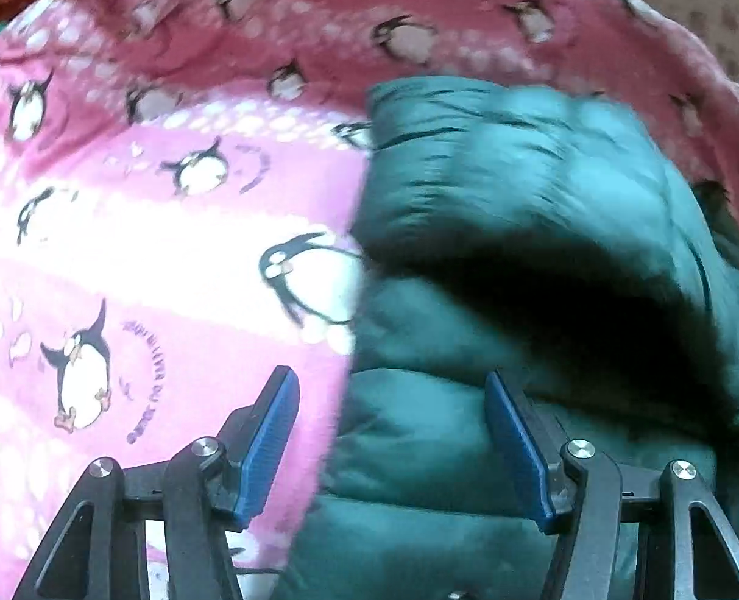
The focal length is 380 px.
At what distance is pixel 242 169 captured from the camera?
210 mm

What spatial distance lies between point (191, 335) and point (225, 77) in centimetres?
25.2

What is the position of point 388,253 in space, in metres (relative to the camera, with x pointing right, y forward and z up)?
(0.008, 0.151, 0.019)

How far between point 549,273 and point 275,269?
11.6 centimetres

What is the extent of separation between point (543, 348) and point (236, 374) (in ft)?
0.390

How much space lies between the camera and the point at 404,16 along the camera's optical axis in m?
0.251

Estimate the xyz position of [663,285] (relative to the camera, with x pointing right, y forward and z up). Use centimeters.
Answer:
(10.6, 10.6, 0.4)

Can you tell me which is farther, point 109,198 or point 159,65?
point 159,65

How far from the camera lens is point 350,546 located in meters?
0.096

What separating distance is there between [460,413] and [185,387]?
102 mm

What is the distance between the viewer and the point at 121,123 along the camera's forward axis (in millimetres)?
226

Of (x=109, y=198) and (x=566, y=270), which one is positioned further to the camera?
(x=109, y=198)

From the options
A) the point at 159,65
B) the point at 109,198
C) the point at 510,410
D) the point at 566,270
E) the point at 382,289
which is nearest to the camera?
the point at 510,410

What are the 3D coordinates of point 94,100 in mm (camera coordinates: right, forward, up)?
(-221, 207, 154)

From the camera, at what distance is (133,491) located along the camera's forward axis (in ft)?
0.215

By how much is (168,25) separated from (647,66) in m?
0.437

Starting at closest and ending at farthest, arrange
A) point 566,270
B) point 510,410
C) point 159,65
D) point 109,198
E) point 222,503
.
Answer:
1. point 222,503
2. point 510,410
3. point 566,270
4. point 109,198
5. point 159,65

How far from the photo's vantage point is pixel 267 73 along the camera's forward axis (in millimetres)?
282

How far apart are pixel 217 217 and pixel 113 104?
6.85 inches

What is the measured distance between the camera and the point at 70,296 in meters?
0.143

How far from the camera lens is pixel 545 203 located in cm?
11.7

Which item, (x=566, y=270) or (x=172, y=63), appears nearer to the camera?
(x=566, y=270)

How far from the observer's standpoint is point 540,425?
8.6cm
